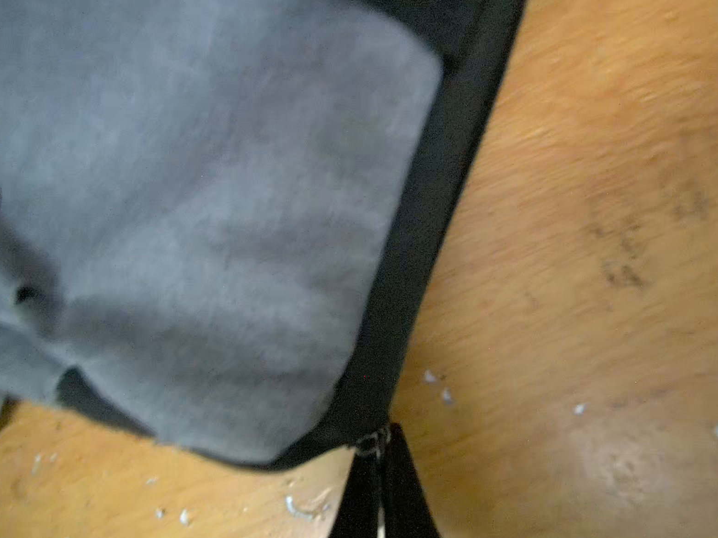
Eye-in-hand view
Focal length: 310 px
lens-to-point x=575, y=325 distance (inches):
4
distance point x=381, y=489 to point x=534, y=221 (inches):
3
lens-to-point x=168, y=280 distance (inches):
4
